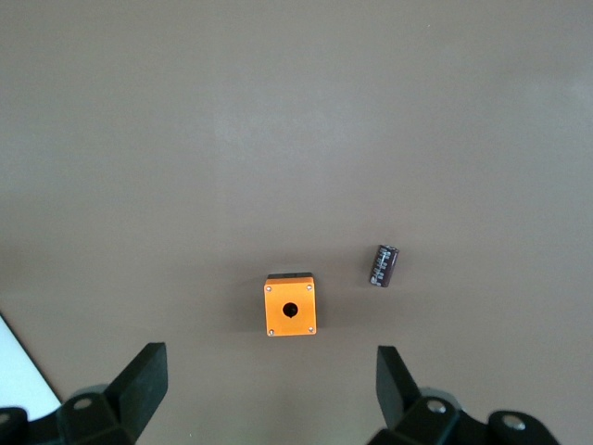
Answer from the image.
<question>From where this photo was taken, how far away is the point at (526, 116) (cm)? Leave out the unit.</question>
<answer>54.6</answer>
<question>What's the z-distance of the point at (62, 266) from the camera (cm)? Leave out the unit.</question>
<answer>57.3</answer>
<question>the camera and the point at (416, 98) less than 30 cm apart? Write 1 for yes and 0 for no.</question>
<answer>0</answer>
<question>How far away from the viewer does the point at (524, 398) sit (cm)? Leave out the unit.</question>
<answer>59.9</answer>
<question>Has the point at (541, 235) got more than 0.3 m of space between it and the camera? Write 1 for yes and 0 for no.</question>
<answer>1</answer>
